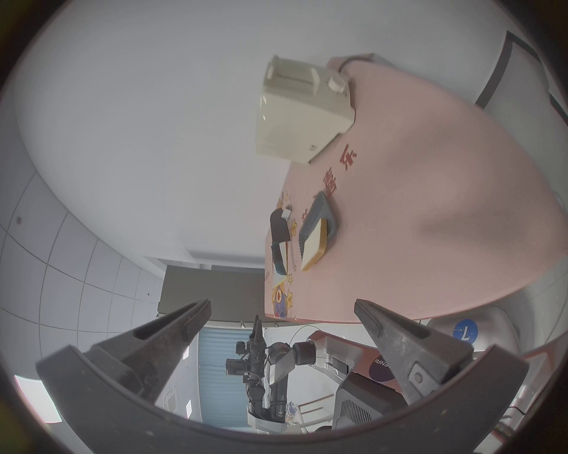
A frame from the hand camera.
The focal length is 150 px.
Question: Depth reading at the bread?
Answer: 0.296 meters

